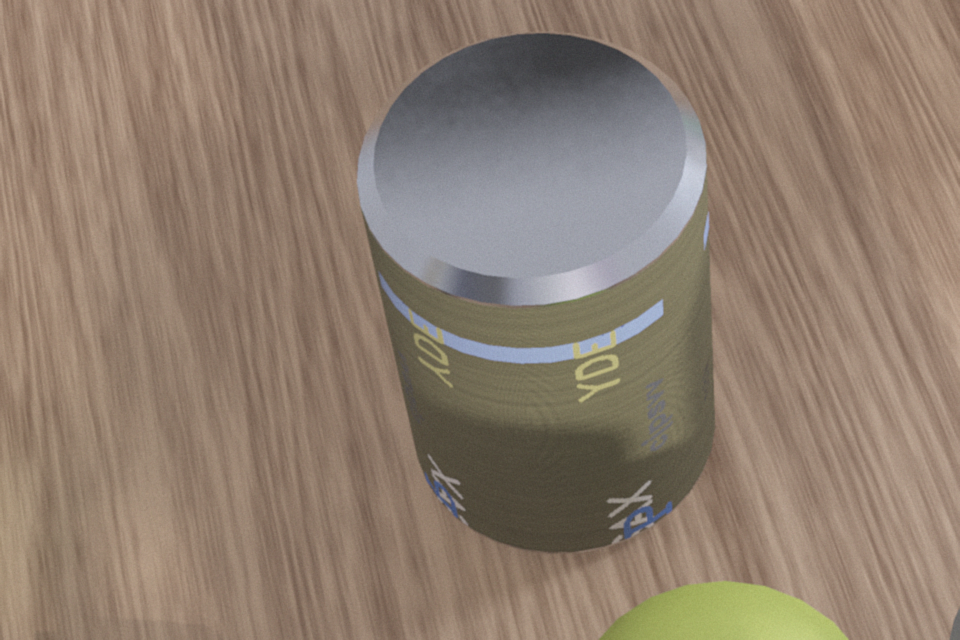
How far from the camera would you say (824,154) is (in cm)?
63.0

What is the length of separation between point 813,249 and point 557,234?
145 millimetres

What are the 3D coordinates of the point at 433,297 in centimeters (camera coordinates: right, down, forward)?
(-1.0, -0.5, 48.9)

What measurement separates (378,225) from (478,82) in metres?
0.041

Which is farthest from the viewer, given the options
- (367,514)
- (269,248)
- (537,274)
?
(269,248)

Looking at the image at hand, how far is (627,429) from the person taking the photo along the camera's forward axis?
0.526m

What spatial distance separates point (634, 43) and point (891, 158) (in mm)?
81

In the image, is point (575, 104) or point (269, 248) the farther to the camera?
point (269, 248)

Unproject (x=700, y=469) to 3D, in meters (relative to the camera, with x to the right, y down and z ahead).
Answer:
(0.053, 0.036, 0.569)

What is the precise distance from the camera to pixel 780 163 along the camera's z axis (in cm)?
63.0

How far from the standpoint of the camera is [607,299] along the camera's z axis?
48.4cm

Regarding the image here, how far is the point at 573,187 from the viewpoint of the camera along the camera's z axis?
1.614 ft

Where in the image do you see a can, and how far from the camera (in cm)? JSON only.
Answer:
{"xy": [546, 285], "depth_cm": 48.0}

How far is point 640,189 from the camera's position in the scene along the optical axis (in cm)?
49.0

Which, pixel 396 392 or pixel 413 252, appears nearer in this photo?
pixel 413 252

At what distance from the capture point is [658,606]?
1.626 feet

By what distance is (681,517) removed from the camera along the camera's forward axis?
1.873 ft

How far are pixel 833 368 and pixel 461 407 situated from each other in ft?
0.379
